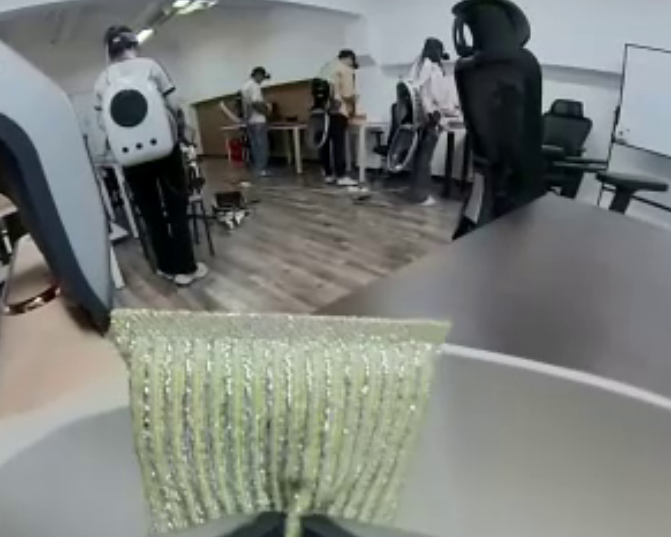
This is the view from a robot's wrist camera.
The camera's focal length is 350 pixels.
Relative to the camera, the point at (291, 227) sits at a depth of 124 inches.
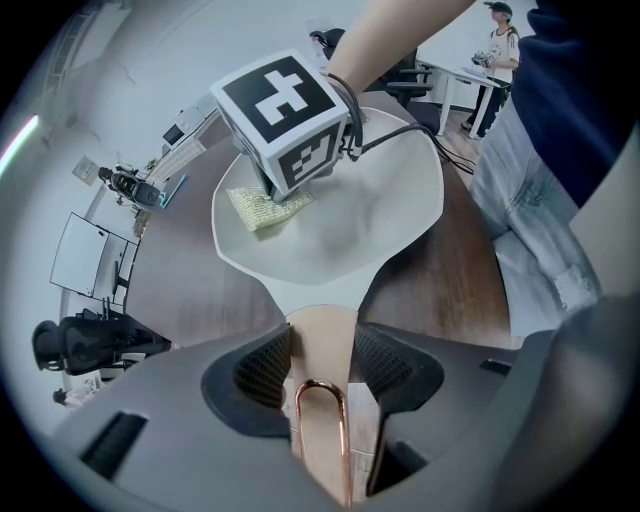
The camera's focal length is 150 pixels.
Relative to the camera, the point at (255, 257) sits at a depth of 7 inches.
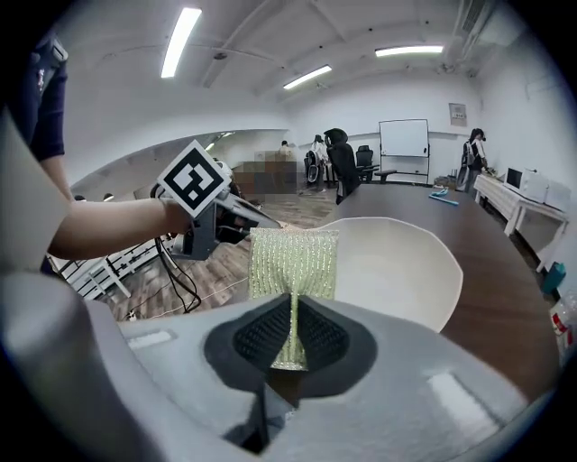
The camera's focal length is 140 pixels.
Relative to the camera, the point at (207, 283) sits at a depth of 58 inches.
